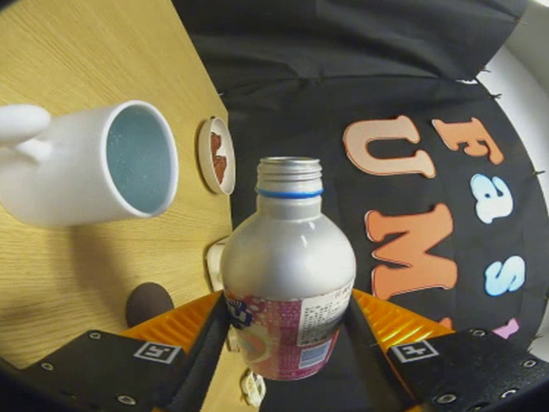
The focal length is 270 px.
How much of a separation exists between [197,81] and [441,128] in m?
0.820

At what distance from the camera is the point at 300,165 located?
10.3 centimetres

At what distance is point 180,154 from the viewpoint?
0.396 meters

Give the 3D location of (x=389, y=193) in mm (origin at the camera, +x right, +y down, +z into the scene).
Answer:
(352, -42, 779)

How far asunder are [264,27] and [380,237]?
76.4 centimetres

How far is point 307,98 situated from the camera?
2.805ft

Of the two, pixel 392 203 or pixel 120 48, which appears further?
pixel 392 203

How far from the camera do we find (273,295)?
0.332 feet

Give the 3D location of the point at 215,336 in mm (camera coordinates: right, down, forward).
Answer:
(-27, 67, 106)

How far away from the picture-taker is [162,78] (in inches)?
12.53

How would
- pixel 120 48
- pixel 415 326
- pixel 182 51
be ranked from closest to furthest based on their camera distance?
pixel 415 326 → pixel 120 48 → pixel 182 51

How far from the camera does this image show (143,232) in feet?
0.880

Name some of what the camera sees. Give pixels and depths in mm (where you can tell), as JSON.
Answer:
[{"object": "table", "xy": [16, 279]}, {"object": "white cup", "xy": [74, 168]}, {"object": "bottle", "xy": [288, 270], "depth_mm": 101}]

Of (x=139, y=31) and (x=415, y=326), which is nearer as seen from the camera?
(x=415, y=326)

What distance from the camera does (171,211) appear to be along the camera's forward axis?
35.1cm

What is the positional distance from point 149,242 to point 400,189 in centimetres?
73.5

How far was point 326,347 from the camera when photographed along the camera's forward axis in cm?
12.5

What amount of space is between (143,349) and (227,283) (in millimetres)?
51
